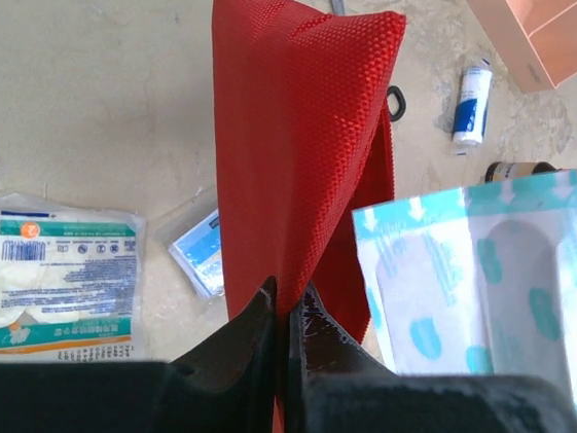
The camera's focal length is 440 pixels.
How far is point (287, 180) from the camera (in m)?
0.104
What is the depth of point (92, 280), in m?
0.291
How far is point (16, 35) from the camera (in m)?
0.267
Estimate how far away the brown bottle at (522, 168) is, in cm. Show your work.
Physical span ~ 7.2 cm
Endpoints: (487, 172), (552, 165)
Span in the image = sqrt((552 - 487)**2 + (172 - 165)**2) = 65 px
Depth = focal length * physical span / span in the image = 440 * 7.2 / 65 = 48.7 cm
